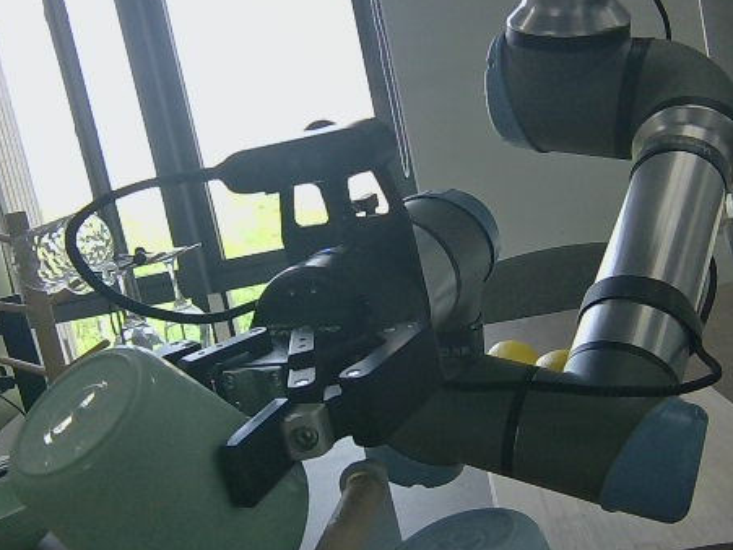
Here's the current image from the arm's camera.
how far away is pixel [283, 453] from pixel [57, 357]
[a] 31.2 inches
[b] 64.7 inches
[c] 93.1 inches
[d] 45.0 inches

[a]

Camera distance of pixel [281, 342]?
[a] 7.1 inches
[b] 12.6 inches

[b]

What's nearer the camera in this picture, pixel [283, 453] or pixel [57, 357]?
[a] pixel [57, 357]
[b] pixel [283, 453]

[b]

